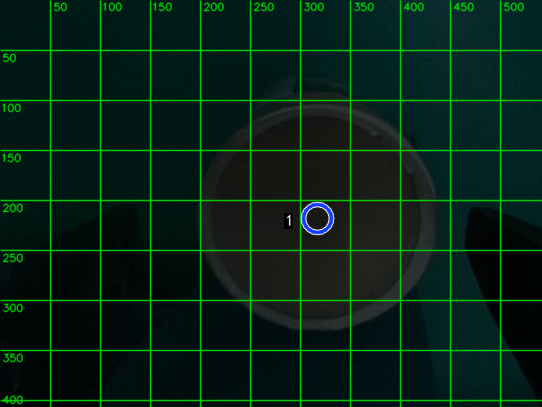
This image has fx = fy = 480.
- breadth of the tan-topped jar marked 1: 57 mm
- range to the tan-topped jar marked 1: 116 mm
